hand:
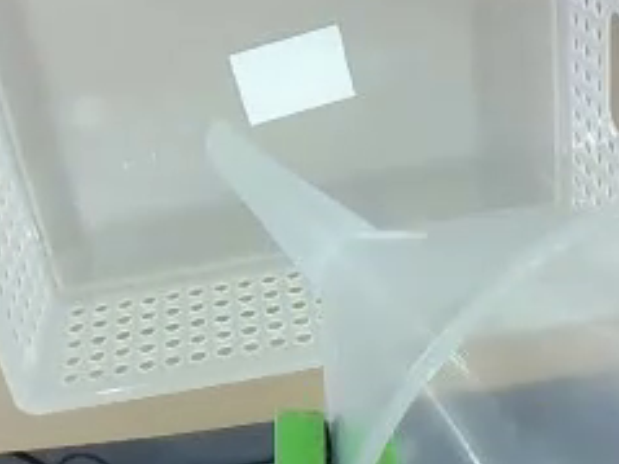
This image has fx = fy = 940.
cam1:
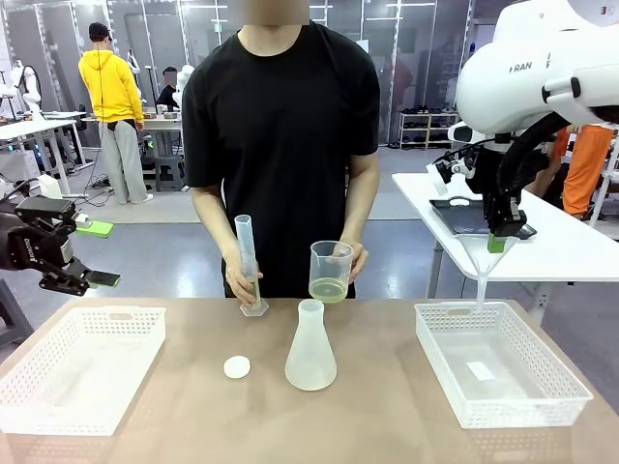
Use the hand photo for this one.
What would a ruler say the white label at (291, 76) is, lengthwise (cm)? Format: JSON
{"estimate_cm": 4.9}
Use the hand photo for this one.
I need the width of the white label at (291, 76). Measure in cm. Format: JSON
{"estimate_cm": 3.5}
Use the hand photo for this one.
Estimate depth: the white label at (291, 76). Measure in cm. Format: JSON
{"estimate_cm": 41.7}
